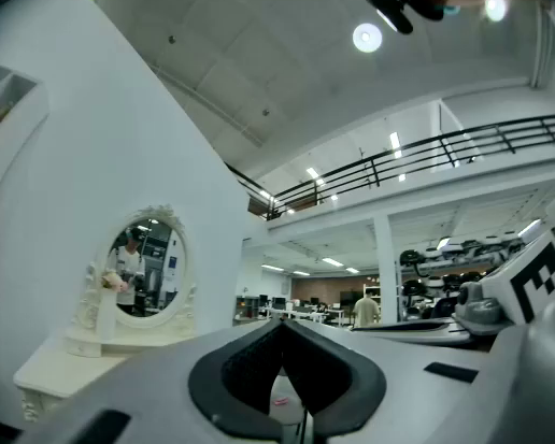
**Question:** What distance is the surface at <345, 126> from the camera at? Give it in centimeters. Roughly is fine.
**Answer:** The surface at <345, 126> sits about 355 centimeters away.

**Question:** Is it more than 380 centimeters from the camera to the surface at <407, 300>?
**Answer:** No

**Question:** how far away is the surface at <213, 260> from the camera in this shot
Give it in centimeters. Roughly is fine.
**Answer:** Roughly 106 centimeters from the viewpoint.

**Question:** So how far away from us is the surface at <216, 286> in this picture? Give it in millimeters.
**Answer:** Its depth is about 1021 millimeters.

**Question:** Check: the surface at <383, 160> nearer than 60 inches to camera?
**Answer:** No

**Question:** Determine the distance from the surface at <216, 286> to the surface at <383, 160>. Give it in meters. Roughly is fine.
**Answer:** About 3.64 meters.

